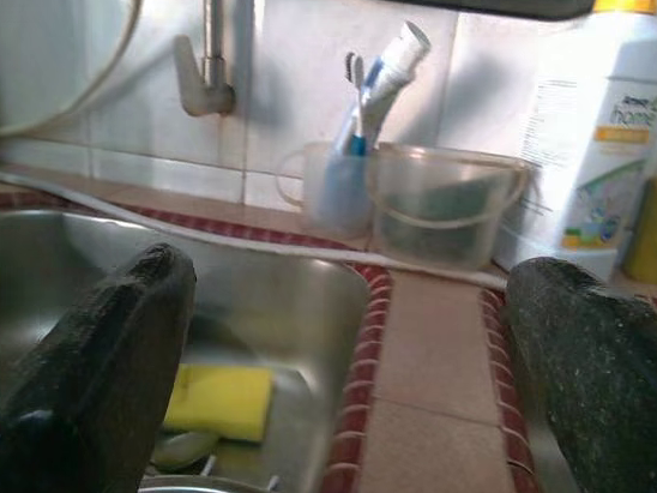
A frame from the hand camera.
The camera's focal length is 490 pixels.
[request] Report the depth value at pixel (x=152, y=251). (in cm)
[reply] Around 9.2 cm
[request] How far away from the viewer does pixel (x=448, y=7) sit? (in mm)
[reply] Around 426 mm
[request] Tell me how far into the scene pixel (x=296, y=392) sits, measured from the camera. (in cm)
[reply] Around 45.9 cm
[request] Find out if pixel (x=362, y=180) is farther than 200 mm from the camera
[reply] Yep
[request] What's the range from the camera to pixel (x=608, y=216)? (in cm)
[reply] Around 37.7 cm
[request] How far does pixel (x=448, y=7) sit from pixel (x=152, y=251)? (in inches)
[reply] Around 16.6 in
